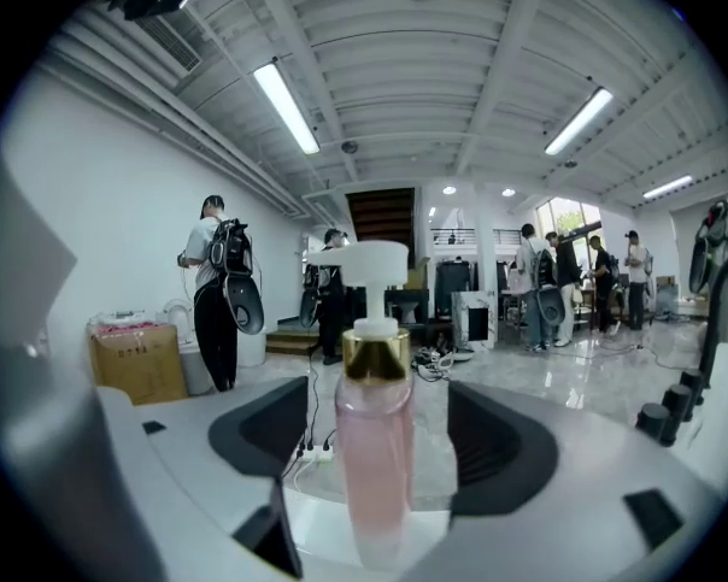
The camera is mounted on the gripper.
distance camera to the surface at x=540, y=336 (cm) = 178.8
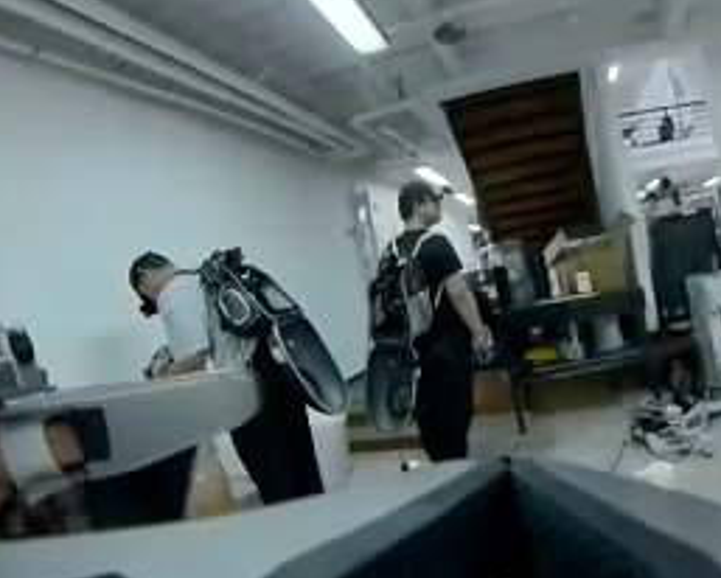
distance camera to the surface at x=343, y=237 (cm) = 457.8
